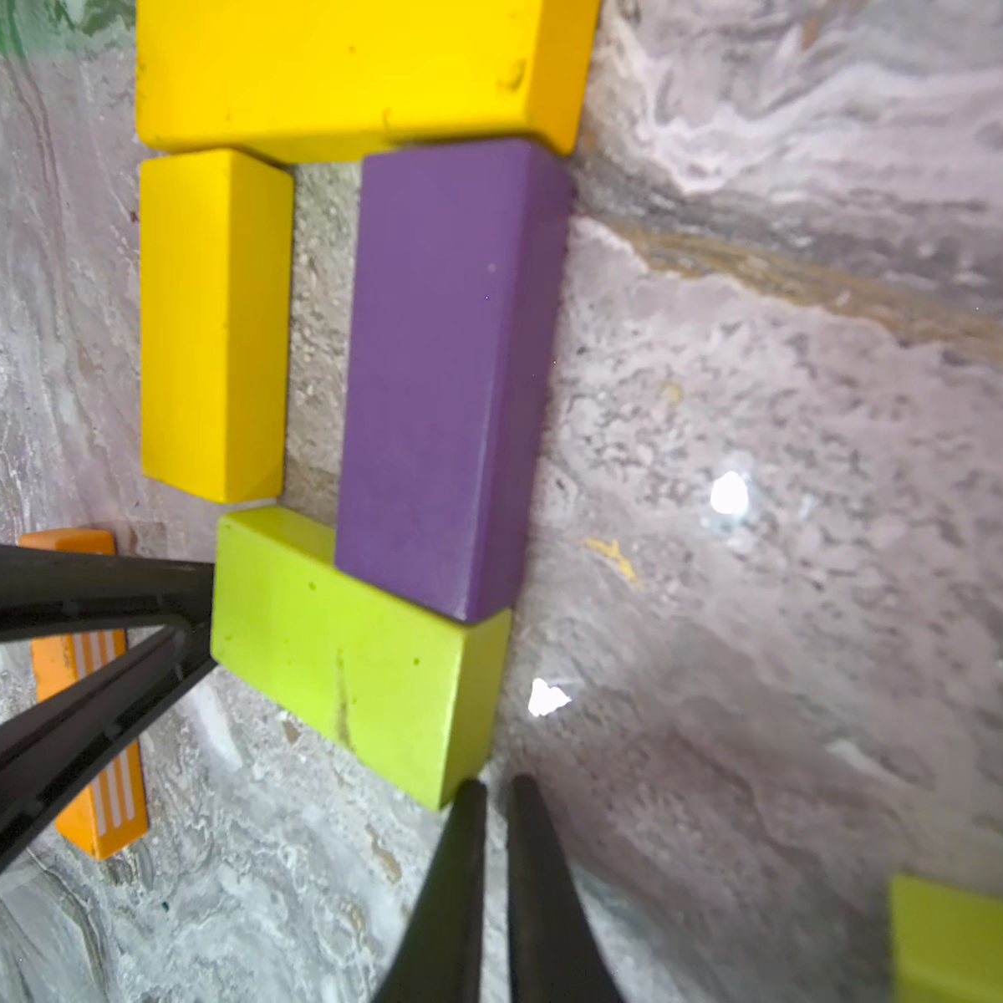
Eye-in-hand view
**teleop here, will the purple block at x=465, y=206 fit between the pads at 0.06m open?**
Yep.

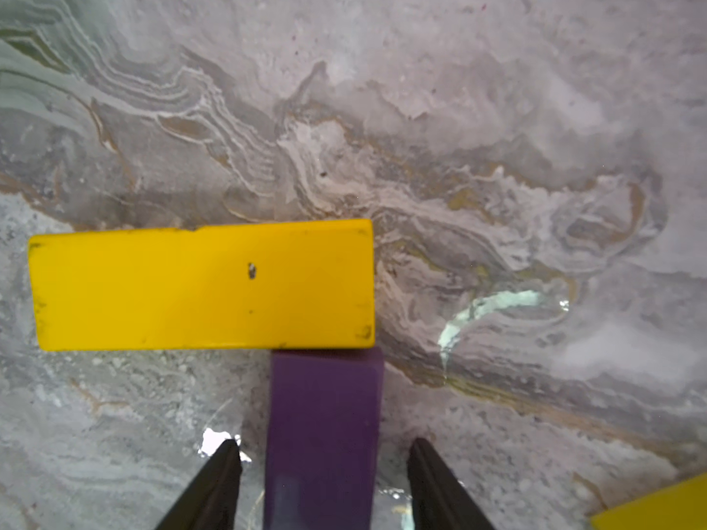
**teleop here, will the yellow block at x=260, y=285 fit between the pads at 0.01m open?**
Nope.

